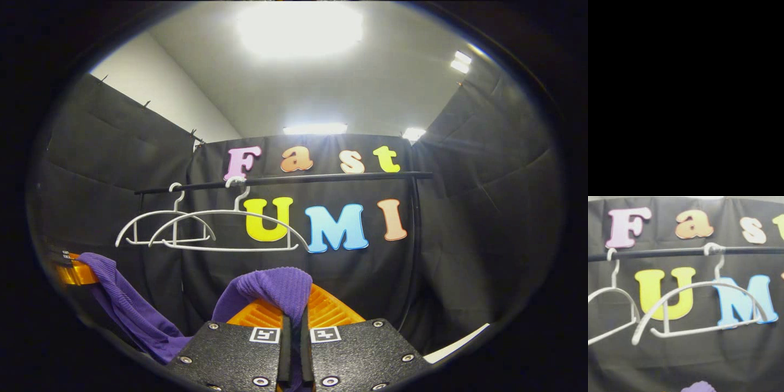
The segment joining the black rail @ <696, 252> and the spot at <608, 239> has a length of 3.0 feet.
The black rail @ <696, 252> sits 1.4 feet from the camera.
Of the spot at <653, 207> and the spot at <761, 346>, the one with the larger depth is the spot at <653, 207>.
Measured in 3D, the distance from the spot at <653, 207> to the spot at <628, 199> is 0.7 feet.
Looking through the camera, the spot at <628, 199> is about 4.1 feet away.
The camera depth at the spot at <675, 202> is 4.2 feet.
The estimated depth of the spot at <705, 206> from the camera is 3.9 feet.
The direct distance between the spot at <761, 346> and the spot at <675, 202> works out to 3.7 feet.
